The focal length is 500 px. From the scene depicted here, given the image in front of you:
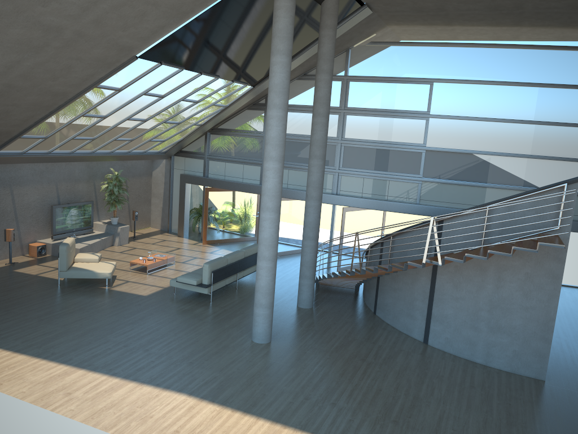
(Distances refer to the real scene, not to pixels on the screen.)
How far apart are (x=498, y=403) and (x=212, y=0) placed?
834 cm

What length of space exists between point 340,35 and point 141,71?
5.26m

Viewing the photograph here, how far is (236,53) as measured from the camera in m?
11.6

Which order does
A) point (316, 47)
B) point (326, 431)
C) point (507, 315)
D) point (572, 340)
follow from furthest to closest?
1. point (316, 47)
2. point (572, 340)
3. point (507, 315)
4. point (326, 431)

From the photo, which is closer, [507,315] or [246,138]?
[507,315]

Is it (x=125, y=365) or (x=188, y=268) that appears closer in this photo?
(x=125, y=365)

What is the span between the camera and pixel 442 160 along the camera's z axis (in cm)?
1405

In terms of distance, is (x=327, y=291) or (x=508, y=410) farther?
(x=327, y=291)

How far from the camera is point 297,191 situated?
15.4 meters

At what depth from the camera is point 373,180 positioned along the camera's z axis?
581 inches

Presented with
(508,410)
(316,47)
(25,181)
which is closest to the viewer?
(508,410)

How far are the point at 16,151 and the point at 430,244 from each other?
32.7ft

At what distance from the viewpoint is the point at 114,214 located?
16470mm

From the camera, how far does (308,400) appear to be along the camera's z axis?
300 inches

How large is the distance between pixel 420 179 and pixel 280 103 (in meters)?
6.73

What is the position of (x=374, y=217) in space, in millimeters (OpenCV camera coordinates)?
(2710, 9, 15864)

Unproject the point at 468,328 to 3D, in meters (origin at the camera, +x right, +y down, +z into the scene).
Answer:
(3.39, 2.11, 9.47)

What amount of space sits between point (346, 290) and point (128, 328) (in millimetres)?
5811

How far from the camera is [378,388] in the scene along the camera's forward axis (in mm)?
8163

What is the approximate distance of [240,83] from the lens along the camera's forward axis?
13.6 metres

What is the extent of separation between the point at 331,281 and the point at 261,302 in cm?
322

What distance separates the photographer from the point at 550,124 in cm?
1317

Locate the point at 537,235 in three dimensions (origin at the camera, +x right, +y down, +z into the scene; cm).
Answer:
(429, 32, 865)
